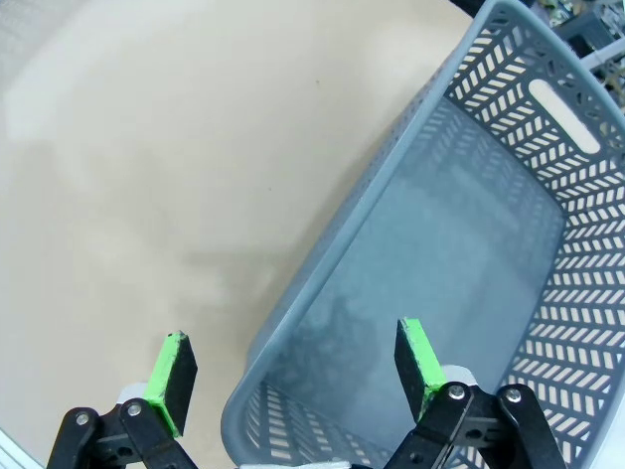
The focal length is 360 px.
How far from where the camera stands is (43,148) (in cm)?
22.5

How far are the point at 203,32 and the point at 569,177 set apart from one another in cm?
35.0

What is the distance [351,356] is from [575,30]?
6.935 ft

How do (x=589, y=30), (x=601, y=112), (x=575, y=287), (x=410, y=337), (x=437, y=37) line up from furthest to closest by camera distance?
(x=589, y=30), (x=437, y=37), (x=575, y=287), (x=601, y=112), (x=410, y=337)

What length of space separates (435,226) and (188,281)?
0.626 ft

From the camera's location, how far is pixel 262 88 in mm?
268

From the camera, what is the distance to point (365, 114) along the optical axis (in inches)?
11.12

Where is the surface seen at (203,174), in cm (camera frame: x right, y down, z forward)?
(-7.8, -4.3, 25.0)

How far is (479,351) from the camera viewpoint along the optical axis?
27.1 cm

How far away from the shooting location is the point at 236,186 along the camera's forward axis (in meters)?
0.254

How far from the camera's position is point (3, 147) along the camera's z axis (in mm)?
217

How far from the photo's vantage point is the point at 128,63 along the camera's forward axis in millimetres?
248

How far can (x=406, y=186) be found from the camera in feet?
0.904

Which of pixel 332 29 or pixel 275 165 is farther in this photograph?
pixel 332 29

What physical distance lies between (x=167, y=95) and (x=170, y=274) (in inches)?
5.38

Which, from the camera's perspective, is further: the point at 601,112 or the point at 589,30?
the point at 589,30

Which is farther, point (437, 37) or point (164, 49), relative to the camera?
point (437, 37)

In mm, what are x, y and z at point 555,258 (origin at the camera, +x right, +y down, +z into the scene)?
(238, 22, 298)

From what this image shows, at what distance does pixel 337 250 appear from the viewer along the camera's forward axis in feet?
0.433

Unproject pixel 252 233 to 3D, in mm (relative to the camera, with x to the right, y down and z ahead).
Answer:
(-42, -1, 252)

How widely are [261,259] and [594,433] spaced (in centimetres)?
26.3

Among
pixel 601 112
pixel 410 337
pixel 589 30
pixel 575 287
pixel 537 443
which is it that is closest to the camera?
pixel 537 443

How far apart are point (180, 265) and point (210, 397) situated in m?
0.095
